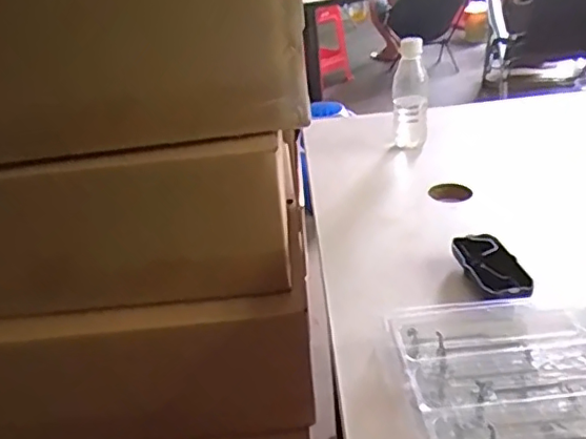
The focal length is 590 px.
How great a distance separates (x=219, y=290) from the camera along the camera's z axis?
0.814 m

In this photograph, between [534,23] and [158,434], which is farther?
[534,23]

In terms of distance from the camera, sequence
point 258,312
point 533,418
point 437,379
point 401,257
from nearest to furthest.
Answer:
point 533,418 < point 437,379 < point 401,257 < point 258,312

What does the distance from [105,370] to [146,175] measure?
346 millimetres

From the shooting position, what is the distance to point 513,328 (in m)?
0.543

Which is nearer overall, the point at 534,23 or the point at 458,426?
the point at 458,426

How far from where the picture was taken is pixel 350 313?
1.980ft

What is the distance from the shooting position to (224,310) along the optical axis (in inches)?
31.81

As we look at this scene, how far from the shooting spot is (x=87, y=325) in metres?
0.826

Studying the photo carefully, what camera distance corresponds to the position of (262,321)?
30.67 inches

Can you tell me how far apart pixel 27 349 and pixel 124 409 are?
7.47 inches

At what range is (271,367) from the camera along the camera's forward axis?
827mm

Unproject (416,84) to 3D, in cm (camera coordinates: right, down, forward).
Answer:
(18.5, -20.4, 91.2)

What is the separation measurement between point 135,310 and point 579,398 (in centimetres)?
57.7

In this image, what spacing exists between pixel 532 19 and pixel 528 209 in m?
1.726

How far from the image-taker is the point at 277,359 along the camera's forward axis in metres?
0.817

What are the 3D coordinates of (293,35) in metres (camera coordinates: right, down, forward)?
(0.000, -0.203, 0.656)

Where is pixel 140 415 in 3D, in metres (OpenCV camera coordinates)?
(-0.244, 0.314, 0.939)

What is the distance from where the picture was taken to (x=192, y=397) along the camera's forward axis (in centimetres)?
89.4

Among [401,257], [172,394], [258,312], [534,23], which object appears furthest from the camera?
[534,23]

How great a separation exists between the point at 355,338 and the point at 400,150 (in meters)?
0.449

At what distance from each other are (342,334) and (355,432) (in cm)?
11.4
